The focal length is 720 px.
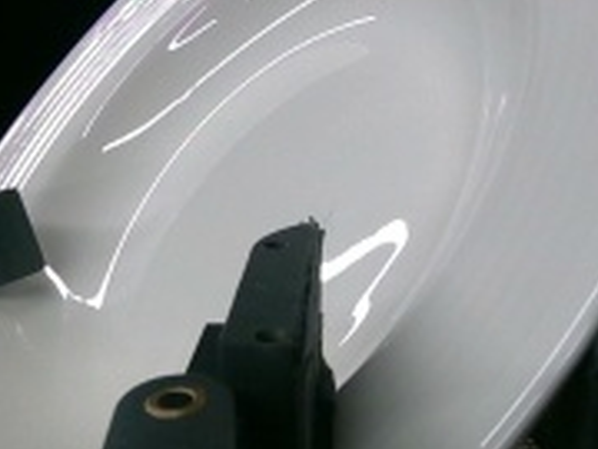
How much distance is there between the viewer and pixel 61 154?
8.83 inches

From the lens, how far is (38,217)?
21.4cm

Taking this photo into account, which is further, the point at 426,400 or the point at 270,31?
the point at 270,31

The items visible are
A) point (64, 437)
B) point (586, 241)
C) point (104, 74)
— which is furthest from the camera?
point (104, 74)

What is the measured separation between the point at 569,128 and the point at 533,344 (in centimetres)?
2.6

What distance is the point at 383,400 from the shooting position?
8.1cm

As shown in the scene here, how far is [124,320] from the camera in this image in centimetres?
18.8

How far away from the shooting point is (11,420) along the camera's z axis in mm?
172

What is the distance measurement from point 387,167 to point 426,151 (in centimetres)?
1.3

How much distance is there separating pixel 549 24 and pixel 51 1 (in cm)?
190.1

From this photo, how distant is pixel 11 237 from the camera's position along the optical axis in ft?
0.626

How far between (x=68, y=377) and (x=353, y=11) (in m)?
0.118

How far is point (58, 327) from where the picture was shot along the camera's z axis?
0.624ft

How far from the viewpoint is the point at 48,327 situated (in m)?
0.190

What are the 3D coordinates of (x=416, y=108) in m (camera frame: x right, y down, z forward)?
(0.027, -0.026, 0.162)

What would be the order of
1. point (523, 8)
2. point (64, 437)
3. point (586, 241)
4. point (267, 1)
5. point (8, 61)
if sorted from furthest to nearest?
point (8, 61), point (267, 1), point (64, 437), point (523, 8), point (586, 241)

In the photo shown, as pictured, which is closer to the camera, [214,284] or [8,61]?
[214,284]

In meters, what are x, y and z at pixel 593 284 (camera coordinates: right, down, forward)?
(0.029, 0.006, 0.069)

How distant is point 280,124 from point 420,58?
0.154 feet

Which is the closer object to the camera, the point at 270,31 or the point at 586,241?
the point at 586,241

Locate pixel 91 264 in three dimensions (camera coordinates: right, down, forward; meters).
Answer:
(-0.056, 0.011, 0.202)

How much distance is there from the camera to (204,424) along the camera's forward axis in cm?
6.5

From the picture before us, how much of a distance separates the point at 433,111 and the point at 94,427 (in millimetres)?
106
